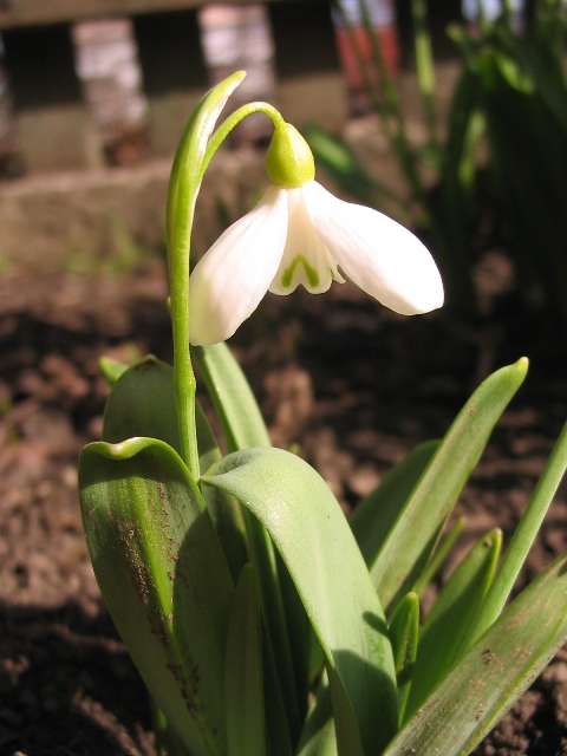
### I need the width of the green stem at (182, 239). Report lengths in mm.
3 millimeters

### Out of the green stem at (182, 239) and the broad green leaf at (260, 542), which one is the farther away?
the broad green leaf

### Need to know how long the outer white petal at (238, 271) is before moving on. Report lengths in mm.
26 millimeters

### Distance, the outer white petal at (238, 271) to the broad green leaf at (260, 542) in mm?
56 millimeters

